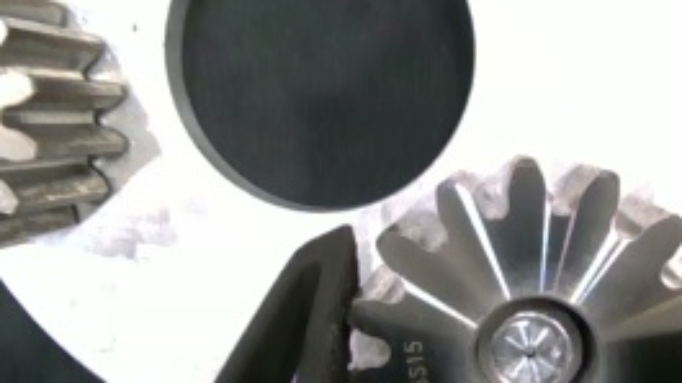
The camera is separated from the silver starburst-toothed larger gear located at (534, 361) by 10.5 centimetres.
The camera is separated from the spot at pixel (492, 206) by 11.2 centimetres.
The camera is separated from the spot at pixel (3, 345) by 16.4 centimetres.
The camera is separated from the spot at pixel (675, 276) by 10.7 centimetres.
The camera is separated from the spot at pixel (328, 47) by 14.5 centimetres.
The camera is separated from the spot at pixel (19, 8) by 13.7 centimetres.
